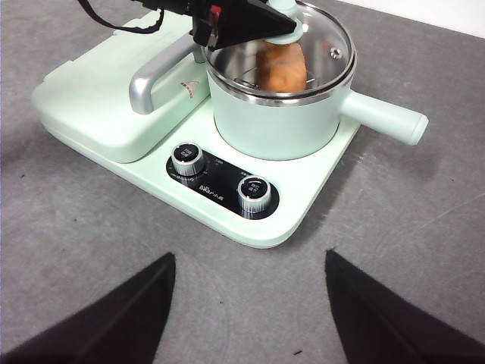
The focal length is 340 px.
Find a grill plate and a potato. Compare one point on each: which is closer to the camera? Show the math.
Grill plate: at (98, 98), depth ≈ 39.5 cm
Potato: at (281, 69), depth ≈ 34.9 cm
Depths: 34.9 < 39.5
Answer: potato
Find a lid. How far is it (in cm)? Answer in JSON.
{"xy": [330, 45], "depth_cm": 36.2}
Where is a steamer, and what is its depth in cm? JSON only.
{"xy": [276, 114], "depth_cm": 32.6}
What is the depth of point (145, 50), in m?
0.45
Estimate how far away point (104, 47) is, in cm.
46.2
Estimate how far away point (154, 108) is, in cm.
38.3
